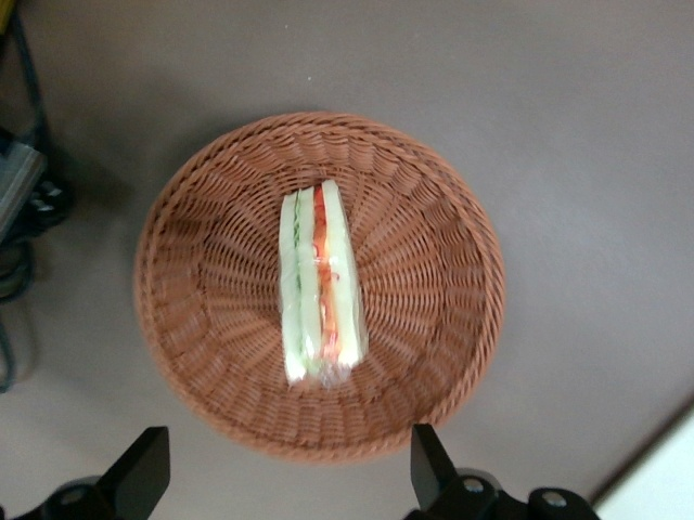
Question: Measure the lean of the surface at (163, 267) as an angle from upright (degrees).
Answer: 30 degrees

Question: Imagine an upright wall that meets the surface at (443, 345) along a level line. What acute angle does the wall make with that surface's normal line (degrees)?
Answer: 59 degrees

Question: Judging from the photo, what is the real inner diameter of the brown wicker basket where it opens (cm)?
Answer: 27.2cm

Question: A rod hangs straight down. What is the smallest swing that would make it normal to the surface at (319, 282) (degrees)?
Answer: 41 degrees

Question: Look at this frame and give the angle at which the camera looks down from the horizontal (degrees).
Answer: 76 degrees

